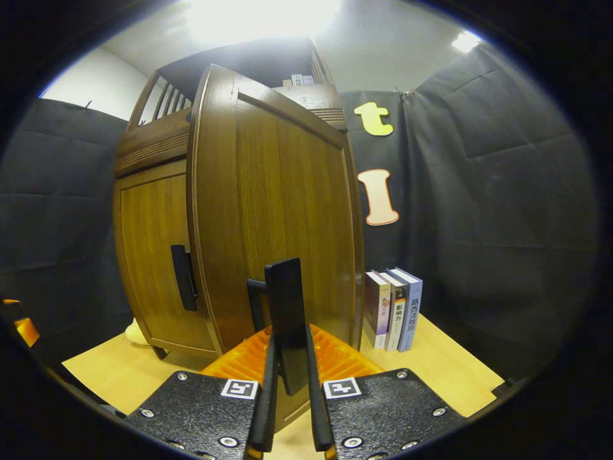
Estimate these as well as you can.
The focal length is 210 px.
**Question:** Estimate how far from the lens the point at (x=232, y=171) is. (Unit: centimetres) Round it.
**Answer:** Somewhere near 11 cm.

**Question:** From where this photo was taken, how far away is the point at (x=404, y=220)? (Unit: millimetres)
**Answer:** Looks like 672 mm.

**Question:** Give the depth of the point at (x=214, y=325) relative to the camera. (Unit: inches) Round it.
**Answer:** Estimated at 4 in.

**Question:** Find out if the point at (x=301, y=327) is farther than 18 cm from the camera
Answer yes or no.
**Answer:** no

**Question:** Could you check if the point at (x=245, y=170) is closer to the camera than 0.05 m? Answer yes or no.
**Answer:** no

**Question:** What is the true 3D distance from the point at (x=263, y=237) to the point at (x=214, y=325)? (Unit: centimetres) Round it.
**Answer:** I get 7 cm.

